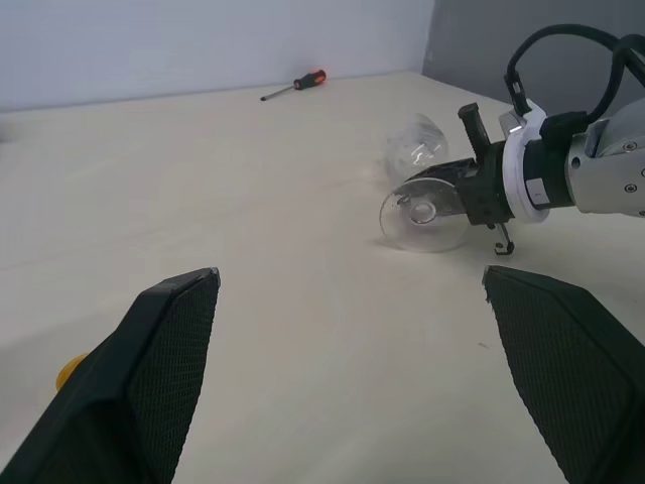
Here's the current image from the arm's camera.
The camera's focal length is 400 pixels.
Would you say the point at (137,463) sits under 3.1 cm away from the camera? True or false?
false
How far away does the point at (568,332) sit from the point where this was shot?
7.0 cm
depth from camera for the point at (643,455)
5.7 cm
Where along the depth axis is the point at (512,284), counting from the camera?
8.9 cm
